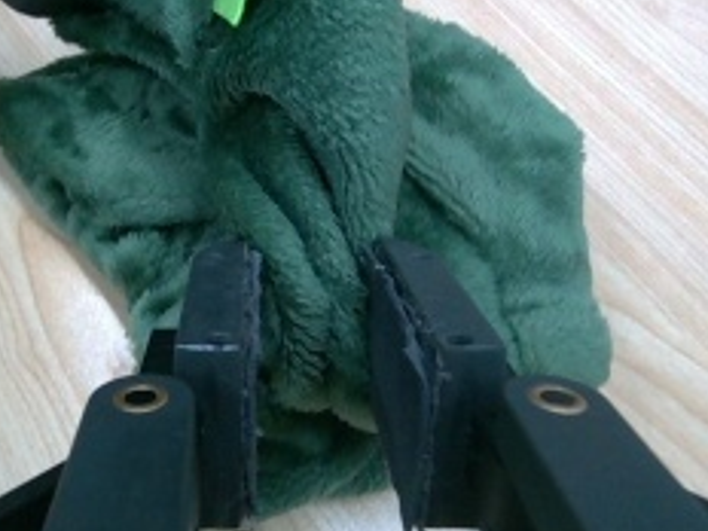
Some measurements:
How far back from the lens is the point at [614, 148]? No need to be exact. About 0.23 meters
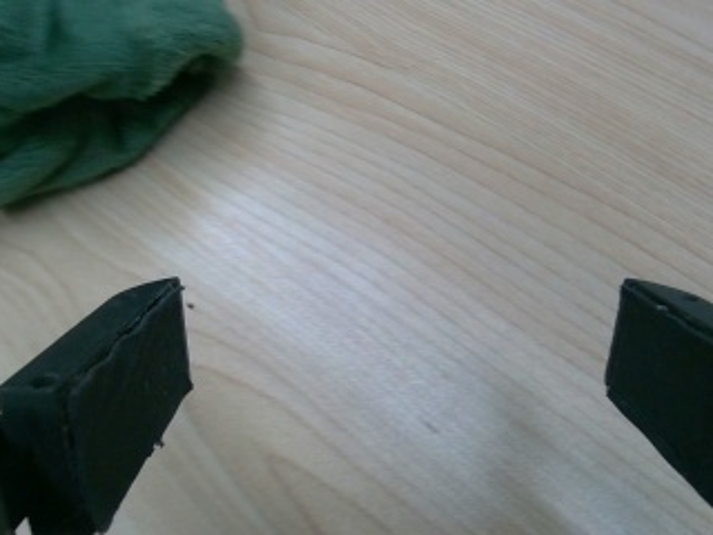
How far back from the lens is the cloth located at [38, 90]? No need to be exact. About 0.13 meters
